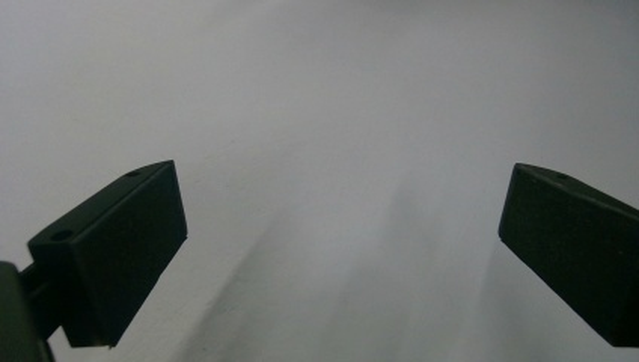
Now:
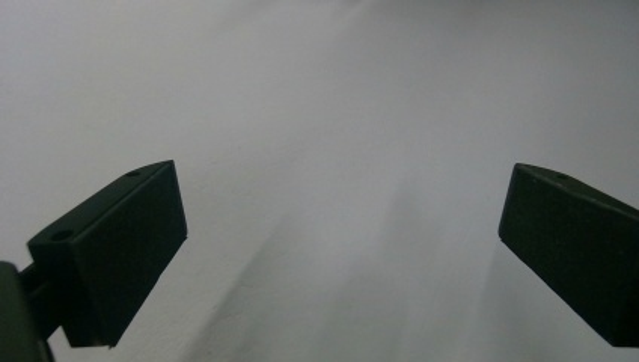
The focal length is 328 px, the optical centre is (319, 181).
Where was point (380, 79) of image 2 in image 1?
[377, 74]
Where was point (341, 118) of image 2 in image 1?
[337, 113]
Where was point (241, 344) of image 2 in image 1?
[236, 340]
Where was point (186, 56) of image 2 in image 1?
[181, 51]
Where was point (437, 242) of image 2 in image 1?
[434, 237]
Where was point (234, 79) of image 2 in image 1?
[229, 74]
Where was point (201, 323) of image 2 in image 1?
[195, 319]
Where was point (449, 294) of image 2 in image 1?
[446, 289]
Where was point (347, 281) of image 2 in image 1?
[343, 276]
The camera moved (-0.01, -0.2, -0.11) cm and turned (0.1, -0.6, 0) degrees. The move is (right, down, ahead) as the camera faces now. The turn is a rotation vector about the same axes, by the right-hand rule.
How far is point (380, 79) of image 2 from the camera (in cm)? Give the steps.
Match in image 1: (377, 74)
Lens distortion: small
Corrected for the turn = (377, 74) rotated by (-0.1, 0.6, 0) degrees = (381, 74)
Parallax in y = 74 − 79 = -5 px, too small to triangulate
Estimated depth ≈ 19.4 cm
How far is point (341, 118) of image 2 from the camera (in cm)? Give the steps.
Match in image 1: (337, 113)
Lens distortion: small
Corrected for the turn = (337, 113) rotated by (-0.1, 0.6, 0) degrees = (340, 114)
Parallax in y = 114 − 118 = -4 px, too small to triangulate
Estimated depth ≈ 17.6 cm
